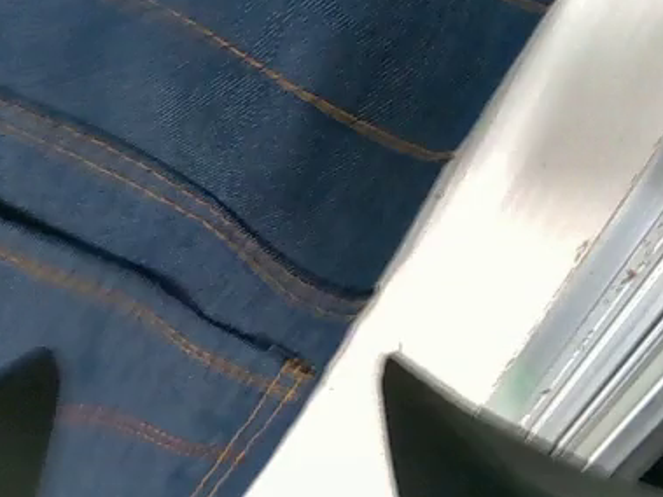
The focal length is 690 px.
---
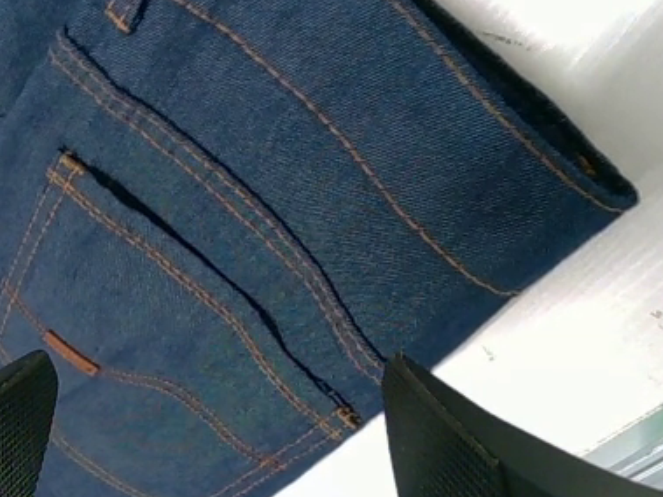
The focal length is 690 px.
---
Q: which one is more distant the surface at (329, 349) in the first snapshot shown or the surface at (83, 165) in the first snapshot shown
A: Looks like the surface at (329, 349) in the first snapshot shown.
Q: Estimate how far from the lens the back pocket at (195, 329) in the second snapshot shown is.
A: Estimated at 26.4 cm.
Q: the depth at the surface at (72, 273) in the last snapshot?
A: The surface at (72, 273) in the last snapshot sits about 27.7 cm away.
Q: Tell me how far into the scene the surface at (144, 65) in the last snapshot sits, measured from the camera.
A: 22.2 cm from the camera.
